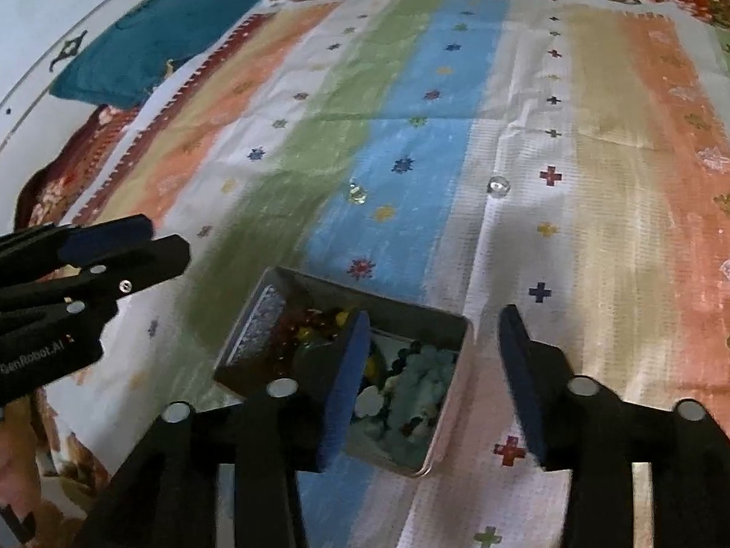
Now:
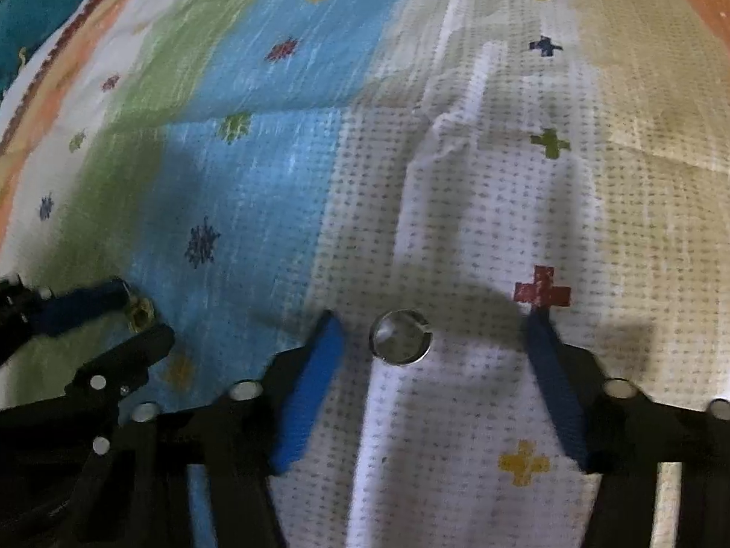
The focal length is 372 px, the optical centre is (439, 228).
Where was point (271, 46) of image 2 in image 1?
[425, 92]
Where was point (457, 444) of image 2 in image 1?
[520, 221]
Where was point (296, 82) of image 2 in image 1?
[444, 109]
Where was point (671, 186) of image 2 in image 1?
[604, 148]
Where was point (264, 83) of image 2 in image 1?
[427, 108]
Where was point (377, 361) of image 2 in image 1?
[490, 196]
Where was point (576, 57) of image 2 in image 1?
[567, 105]
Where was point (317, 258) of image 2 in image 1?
[464, 166]
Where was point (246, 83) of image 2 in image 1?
[416, 107]
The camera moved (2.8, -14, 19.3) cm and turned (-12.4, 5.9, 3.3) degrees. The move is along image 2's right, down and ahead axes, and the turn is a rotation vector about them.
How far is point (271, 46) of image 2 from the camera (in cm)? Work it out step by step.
In image 1: (425, 92)
Lens distortion: too large to triangulate
Estimated depth ≈ 17.8 cm
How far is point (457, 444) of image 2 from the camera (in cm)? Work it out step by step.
In image 1: (520, 221)
Lens distortion: too large to triangulate
Estimated depth ≈ 10.1 cm
